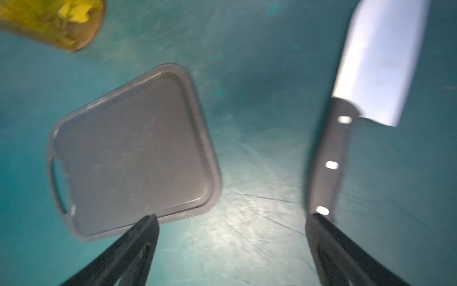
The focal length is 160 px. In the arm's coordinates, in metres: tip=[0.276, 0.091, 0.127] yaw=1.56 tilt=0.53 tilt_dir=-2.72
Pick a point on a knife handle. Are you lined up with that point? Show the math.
Knife handle: pixel (326, 171)
Spot straight below the gripper: (249, 181)
Error right in the picture ≈ 0.086 m
Error up in the picture ≈ 0.018 m
Picture right, in the arm's axes = (cos(yaw), sin(yaw)) = (cos(1.56), sin(1.56)) = (0.011, 1.000)
Picture up, in the arm's axes = (-sin(yaw), cos(yaw)) = (-1.000, 0.011)
Move = error right × picture right + error up × picture up = 0.086 × (0.011, 1.000) + 0.018 × (-1.000, 0.011) = (-0.017, 0.086) m
Goal = tip + move = (0.276, 0.091) + (-0.017, 0.086) = (0.259, 0.177) m
Length of the move = √((-0.017)² + 0.086²) = 0.088 m
Lined up (within 0.02 m)? 0.088 ≥ 0.02, so no
